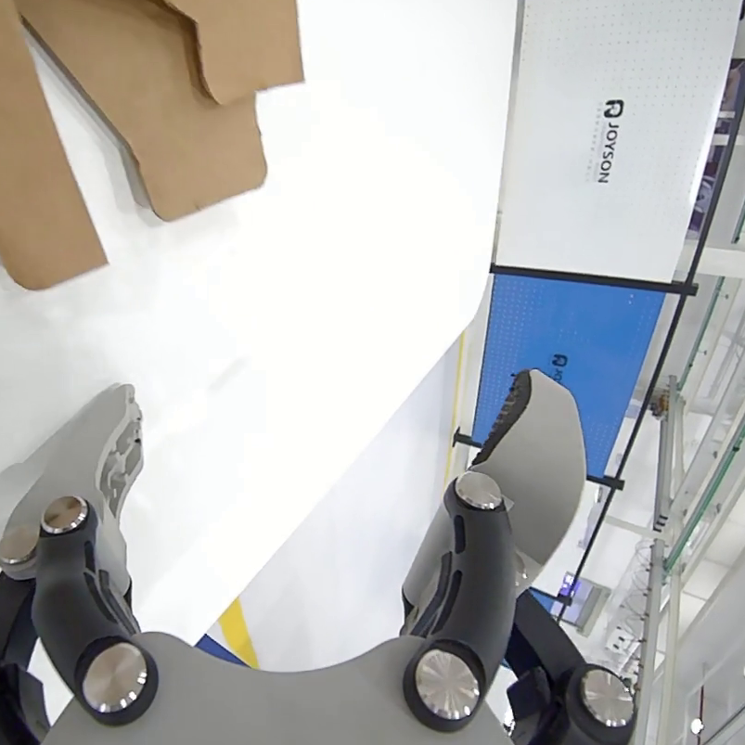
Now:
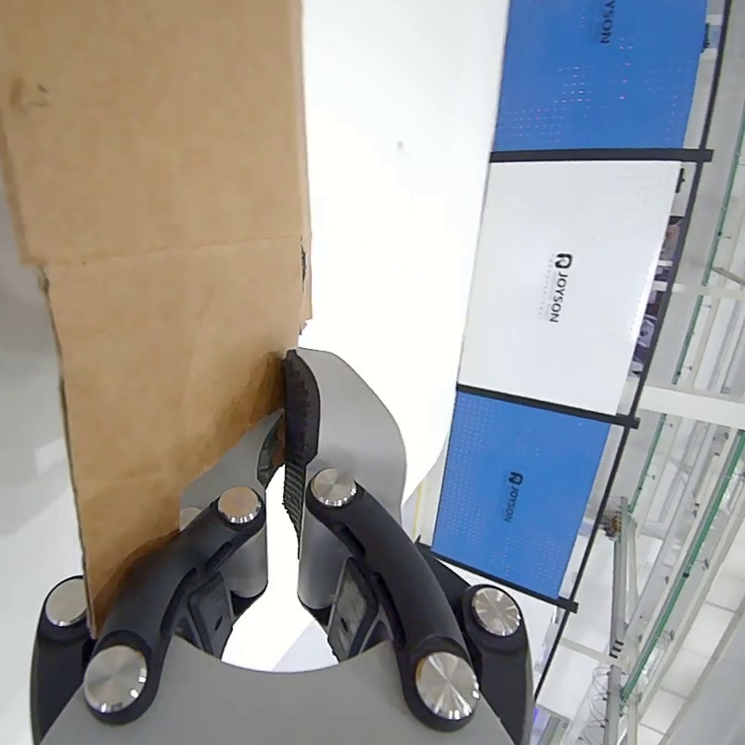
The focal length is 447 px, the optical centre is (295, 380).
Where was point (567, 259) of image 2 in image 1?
[617, 106]
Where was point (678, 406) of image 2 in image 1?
[737, 267]
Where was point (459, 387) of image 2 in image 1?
[495, 268]
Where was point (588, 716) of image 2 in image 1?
[631, 586]
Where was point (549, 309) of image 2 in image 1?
[598, 168]
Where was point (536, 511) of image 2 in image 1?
[580, 394]
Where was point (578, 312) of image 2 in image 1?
[630, 171]
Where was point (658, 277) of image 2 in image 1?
[718, 131]
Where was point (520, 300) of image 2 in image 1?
[561, 165]
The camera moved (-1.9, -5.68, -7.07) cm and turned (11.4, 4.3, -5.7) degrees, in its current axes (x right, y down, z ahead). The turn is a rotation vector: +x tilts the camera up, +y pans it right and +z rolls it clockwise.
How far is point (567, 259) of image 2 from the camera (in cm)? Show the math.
In image 1: (617, 106)
Lens distortion: too large to triangulate
Depth ≈ 247.9 cm
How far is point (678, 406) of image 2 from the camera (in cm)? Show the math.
In image 1: (737, 267)
Lens distortion: too large to triangulate
Depth ≈ 258.9 cm
